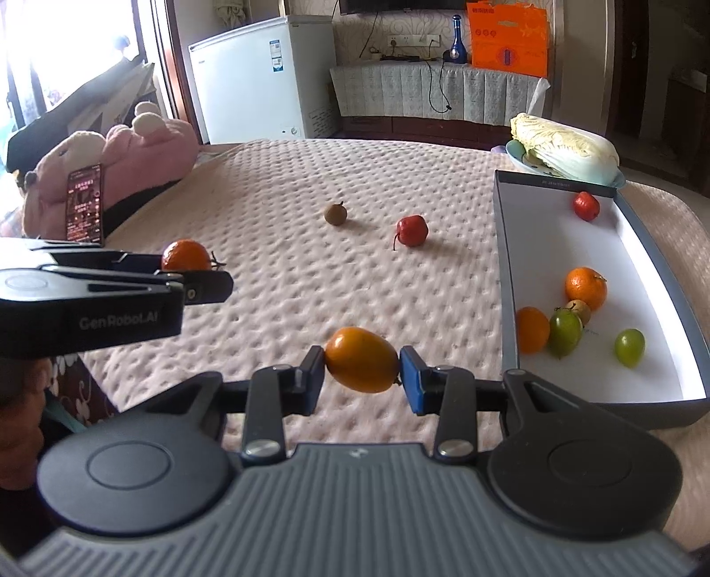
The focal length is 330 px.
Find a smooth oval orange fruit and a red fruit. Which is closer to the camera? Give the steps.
Smooth oval orange fruit: at (362, 359), depth ≈ 13.6 cm
Red fruit: at (413, 230), depth ≈ 31.9 cm
Depths: 13.6 < 31.9
Closer to the camera: smooth oval orange fruit
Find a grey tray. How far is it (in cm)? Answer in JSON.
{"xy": [505, 266], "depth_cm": 24.6}
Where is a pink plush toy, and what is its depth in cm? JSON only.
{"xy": [132, 164], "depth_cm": 45.5}
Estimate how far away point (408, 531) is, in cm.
3.7
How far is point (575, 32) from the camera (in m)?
1.224
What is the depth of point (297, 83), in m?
1.623
